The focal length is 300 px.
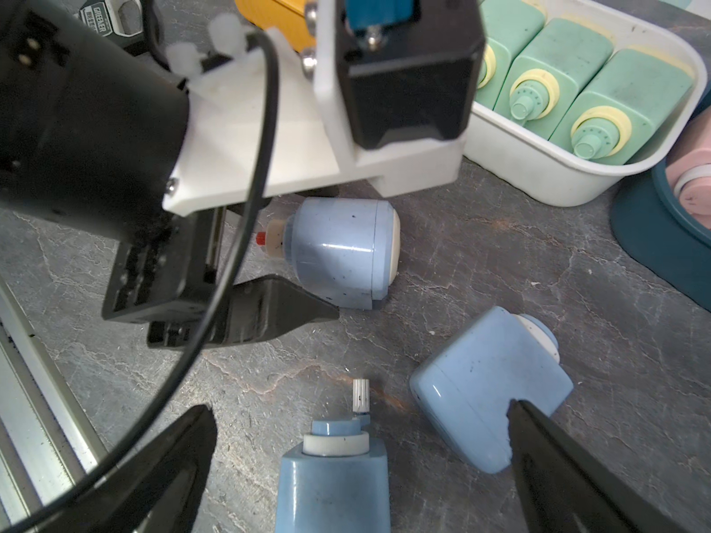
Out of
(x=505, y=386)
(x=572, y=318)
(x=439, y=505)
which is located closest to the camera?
(x=505, y=386)

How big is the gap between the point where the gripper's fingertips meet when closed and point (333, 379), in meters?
0.139

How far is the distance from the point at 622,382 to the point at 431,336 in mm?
140

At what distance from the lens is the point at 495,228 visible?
266mm

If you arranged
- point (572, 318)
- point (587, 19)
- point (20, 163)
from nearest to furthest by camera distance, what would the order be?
1. point (20, 163)
2. point (572, 318)
3. point (587, 19)

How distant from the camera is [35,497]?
21.4 cm

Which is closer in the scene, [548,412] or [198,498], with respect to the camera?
[198,498]

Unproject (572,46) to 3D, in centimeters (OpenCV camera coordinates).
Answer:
(16.8, -15.9, 22.4)

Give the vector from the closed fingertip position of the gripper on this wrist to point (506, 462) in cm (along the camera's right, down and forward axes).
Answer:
(7.2, 4.1, 5.0)

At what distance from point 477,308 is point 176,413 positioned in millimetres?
245

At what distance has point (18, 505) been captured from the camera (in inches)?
8.36

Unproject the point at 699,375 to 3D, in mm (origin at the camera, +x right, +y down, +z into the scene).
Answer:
(253, 74, 219)

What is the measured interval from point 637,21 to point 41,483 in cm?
58.3

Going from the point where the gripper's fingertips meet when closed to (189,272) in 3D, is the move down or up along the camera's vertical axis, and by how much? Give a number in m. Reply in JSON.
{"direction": "up", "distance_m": 0.046}

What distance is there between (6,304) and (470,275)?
40.5 cm

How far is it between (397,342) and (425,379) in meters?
0.077

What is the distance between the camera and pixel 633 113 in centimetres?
20.1

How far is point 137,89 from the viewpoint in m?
0.091

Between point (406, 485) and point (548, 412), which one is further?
point (406, 485)

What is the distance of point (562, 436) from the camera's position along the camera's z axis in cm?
7.9

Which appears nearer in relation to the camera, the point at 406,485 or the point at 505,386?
the point at 505,386

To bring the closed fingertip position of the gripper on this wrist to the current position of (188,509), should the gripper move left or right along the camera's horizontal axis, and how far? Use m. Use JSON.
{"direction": "left", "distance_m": 0.048}

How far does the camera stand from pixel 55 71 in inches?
3.10

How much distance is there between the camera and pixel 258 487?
0.209 m

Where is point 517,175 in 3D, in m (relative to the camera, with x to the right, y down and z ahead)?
(0.142, -0.075, 0.258)

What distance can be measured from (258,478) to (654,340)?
30.9 centimetres

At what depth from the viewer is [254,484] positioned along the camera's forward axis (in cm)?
21.0
